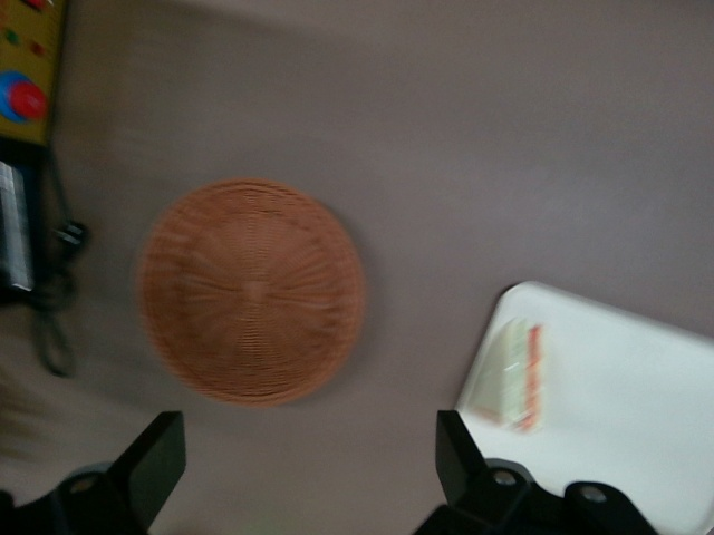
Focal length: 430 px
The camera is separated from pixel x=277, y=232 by 22.8 inches.
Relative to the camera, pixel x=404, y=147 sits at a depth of 22.4 inches.
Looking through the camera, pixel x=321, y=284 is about 23.0 inches away.
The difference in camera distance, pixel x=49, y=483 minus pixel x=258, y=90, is 3.5 inches.
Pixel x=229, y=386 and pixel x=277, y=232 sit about 8.5 inches from each other.
